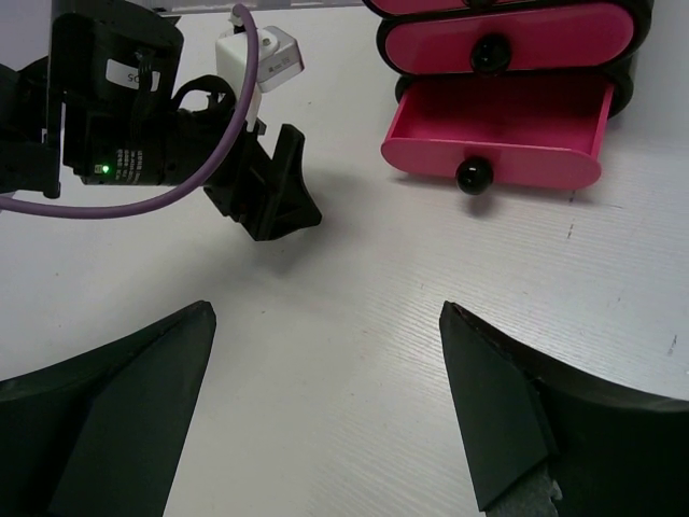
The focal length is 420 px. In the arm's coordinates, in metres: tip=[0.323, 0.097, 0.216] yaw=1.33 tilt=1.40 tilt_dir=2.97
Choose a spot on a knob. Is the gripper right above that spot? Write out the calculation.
Knob: at (475, 172)
Going straight down, the gripper lands at: (437, 409)
Gap right in the picture ≈ 0.057 m
Gap up in the picture ≈ 0.171 m
Picture right, in the arm's axes = (cos(yaw), sin(yaw)) = (cos(1.33), sin(1.33)) = (0.238, 0.971)
Picture up, in the arm's axes = (-sin(yaw), cos(yaw)) = (-0.971, 0.238)
Move = gap right × picture right + gap up × picture up = 0.057 × (0.238, 0.971) + 0.171 × (-0.971, 0.238) = (-0.152, 0.096) m
Goal = tip + move = (0.323, 0.097) + (-0.152, 0.096) = (0.171, 0.193) m
Distance to move = √((-0.152)² + 0.096²) = 0.180 m
Lined up (within 0.02 m)? 0.180 ≥ 0.02, so no
